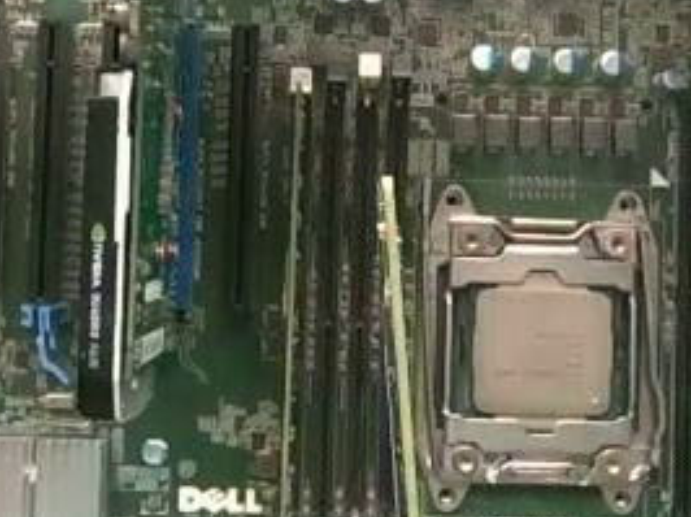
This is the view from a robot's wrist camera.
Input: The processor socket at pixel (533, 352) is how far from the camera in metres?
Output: 0.325
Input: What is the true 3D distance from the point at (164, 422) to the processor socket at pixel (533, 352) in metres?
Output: 0.119
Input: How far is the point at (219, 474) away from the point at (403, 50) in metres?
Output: 0.148
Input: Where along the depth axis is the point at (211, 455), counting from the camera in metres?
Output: 0.332
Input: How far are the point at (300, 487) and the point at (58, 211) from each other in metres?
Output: 0.115
